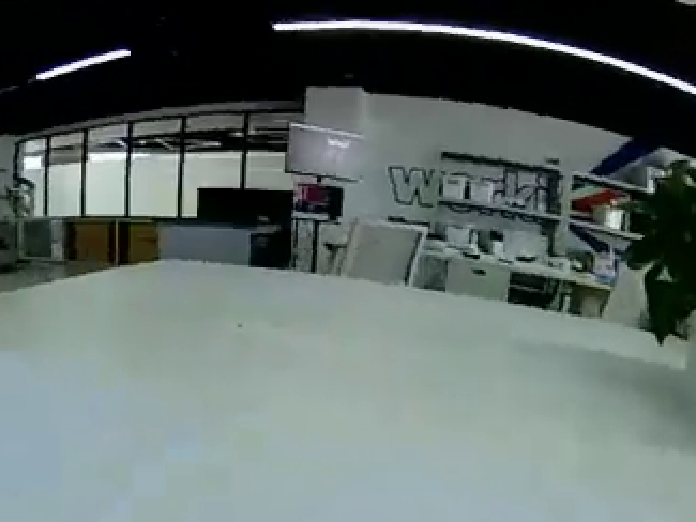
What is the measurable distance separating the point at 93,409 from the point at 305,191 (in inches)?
119.34

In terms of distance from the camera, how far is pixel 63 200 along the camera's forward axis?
17.488 feet

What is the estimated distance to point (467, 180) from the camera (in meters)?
4.96

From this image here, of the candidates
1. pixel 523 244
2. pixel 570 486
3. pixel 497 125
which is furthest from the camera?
pixel 497 125

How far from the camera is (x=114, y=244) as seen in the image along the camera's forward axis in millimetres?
5291

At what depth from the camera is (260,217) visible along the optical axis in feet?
18.23

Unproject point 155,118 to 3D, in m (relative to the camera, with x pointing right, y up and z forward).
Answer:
(-2.458, 2.016, 5.486)

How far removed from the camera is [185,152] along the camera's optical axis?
559.8 cm

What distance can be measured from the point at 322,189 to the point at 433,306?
7.956 ft

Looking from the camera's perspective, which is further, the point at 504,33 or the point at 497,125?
the point at 497,125

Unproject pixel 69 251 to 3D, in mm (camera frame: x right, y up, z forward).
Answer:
(-3692, 275, 5278)

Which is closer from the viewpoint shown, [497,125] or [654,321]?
[654,321]

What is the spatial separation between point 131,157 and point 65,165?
3.285 ft

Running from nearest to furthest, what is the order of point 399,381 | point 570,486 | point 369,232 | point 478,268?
point 570,486, point 399,381, point 369,232, point 478,268

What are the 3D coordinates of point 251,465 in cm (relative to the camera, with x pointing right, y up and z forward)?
(-5.9, -12.8, 25.9)

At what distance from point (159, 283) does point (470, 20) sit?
141.95 inches

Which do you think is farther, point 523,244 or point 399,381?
point 523,244

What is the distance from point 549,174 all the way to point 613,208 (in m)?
0.86

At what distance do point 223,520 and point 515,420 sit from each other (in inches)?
11.15

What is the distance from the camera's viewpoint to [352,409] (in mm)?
368

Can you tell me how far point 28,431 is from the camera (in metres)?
0.24

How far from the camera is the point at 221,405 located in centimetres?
34.2

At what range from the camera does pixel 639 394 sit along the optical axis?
1.617ft
